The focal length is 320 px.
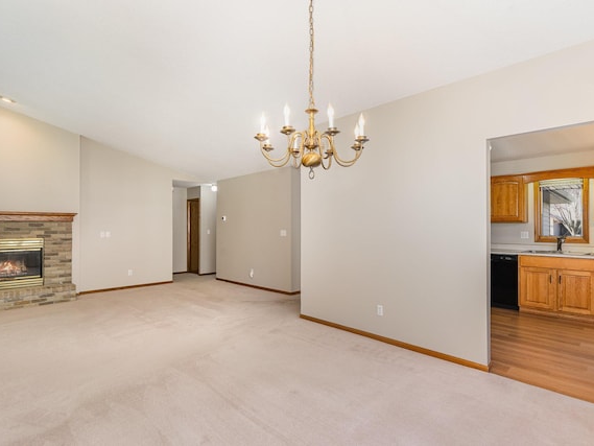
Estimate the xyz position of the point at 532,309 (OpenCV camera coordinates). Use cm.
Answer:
(344, 126, 453)

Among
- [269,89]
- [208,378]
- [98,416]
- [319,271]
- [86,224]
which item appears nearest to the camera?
[98,416]

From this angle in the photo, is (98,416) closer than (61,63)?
Yes

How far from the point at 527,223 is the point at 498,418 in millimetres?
4045

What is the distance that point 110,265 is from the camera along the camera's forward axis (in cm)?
660

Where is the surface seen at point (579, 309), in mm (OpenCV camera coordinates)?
(3789, 1160, 4121)

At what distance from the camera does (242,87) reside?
12.0 ft

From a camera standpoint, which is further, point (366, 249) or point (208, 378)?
point (366, 249)

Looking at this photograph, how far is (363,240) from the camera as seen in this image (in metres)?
3.79

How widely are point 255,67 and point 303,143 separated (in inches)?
62.9

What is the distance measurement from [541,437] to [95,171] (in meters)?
7.40

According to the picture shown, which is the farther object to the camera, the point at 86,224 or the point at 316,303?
the point at 86,224

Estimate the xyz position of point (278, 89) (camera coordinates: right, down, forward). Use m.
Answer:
(-0.20, -1.49, 3.60)

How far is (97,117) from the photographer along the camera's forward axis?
519 cm

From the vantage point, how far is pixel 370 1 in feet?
7.24

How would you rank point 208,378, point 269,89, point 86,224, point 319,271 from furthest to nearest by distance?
point 86,224
point 319,271
point 269,89
point 208,378

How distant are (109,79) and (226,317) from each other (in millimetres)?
3385

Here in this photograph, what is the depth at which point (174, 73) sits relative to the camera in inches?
143

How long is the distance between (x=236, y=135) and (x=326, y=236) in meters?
2.19

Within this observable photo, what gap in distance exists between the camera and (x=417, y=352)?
3265 millimetres

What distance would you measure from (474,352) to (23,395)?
379 cm

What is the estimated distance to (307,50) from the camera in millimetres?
2856

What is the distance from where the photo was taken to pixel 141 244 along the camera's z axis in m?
7.02
